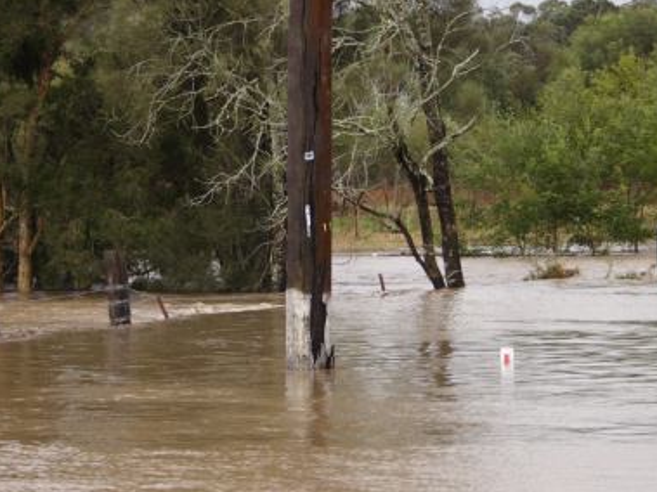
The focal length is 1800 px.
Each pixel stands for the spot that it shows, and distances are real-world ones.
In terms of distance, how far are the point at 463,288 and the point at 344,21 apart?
7.85 m

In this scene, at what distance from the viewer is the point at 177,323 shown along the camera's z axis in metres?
30.9

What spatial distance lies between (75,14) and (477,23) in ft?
36.2

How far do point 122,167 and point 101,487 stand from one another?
34895 millimetres

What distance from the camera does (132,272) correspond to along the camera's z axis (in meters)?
48.3

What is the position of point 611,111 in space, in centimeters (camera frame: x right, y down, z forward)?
(1022, -488, 6583)

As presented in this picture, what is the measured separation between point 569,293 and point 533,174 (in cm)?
2384

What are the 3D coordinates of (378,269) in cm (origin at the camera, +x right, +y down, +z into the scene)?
(160, 74, 5811)

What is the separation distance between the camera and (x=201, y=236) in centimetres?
4675

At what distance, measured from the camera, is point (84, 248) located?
155 feet

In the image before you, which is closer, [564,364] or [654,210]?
[564,364]

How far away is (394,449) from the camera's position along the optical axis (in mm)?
14725

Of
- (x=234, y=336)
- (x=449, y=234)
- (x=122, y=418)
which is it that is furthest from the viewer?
(x=449, y=234)

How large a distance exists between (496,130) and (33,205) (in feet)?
66.0

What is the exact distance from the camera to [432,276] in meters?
41.9

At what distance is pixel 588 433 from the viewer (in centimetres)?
1545

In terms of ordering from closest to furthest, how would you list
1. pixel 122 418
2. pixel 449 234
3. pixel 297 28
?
pixel 122 418, pixel 297 28, pixel 449 234

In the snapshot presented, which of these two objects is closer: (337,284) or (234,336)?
(234,336)

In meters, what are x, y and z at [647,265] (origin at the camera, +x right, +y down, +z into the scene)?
(9.06, 0.55, 51.97)

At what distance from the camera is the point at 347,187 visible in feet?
132

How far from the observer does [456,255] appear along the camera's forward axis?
43.0 m

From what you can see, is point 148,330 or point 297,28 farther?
point 148,330

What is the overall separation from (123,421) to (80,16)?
3141 centimetres
